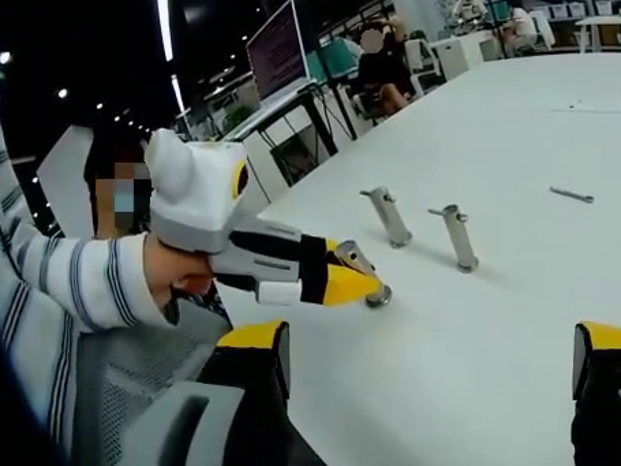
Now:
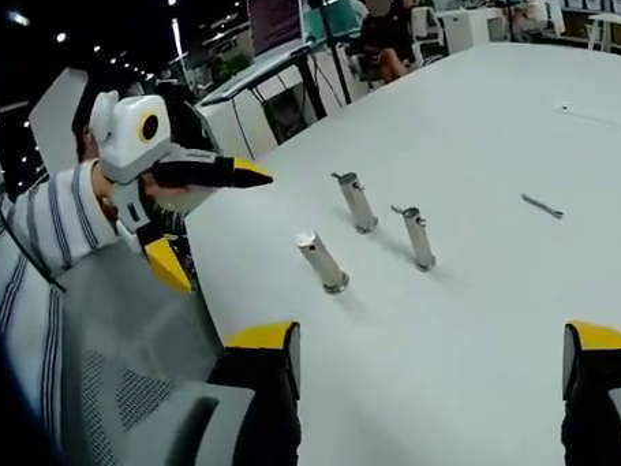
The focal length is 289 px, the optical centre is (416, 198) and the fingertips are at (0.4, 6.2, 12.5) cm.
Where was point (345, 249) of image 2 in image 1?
[384, 264]
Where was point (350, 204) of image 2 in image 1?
[382, 219]
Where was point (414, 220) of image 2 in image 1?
[454, 217]
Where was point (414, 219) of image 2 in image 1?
[454, 216]
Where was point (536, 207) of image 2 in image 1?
[565, 196]
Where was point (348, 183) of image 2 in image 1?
[379, 197]
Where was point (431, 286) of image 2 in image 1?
[476, 286]
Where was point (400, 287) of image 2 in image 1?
[444, 292]
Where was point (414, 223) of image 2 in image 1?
[454, 220]
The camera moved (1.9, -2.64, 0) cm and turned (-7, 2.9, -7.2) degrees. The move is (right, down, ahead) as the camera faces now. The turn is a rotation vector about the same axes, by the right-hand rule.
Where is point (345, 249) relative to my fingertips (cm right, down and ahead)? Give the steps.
Match in image 1: (384, 264)
Lens distortion: small
Corrected for the turn = (384, 264) rotated by (7, -2.9, 7.2) degrees = (364, 223)
Disparity in y = 223 - 249 = -26 px
Pixels from centre = 223 - 198 = 25 px
Depth = (focal length · move down - pixels from centre · move ahead) / disparity = (289 · (-2.64) - 25 · 0) / (-26) = (-762.96 - 0) / (-26) = -762.96 / (-26) = 29.3 cm
Right of the camera ≈ -7.4 cm
Down from the camera ≈ 5.3 cm
From the fingertips = (right, down, depth) - fingertips = (-7.4, 5.3, 29.3) - (0.4, 6.2, 12.5) = (-7.8, -0.9, 16.8) cm
Would closing now pinch that exact spot? no
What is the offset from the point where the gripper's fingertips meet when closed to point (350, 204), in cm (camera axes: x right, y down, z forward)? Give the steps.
Match in image 1: (382, 219)
Lens distortion: small
Corrected for the turn = (382, 219) rotated by (7, -2.9, 7.2) degrees = (367, 178)
Disparity in y = 178 - 204 = -26 px
Pixels from centre = 178 - 198 = -20 px
Depth = (focal length · move down - pixels from centre · move ahead) / disparity = (289 · (-2.64) - (-20) · 0) / (-26) = (-762.96 - 0) / (-26) = -762.96 / (-26) = 29.3 cm
Right of the camera ≈ -6.9 cm
Down from the camera ≈ 0.6 cm
From the fingertips = (right, down, depth) - fingertips = (-6.9, 0.6, 29.3) - (0.4, 6.2, 12.5) = (-7.3, -5.6, 16.8) cm
Would closing now pinch that exact spot? no
